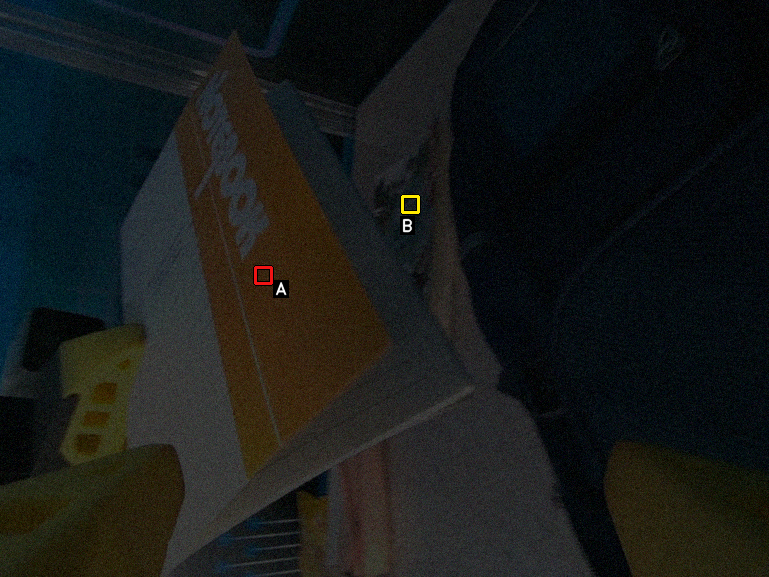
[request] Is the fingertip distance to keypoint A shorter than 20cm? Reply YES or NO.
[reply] YES
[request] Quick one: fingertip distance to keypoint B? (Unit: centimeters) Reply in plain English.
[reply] 44.0cm, roughly.
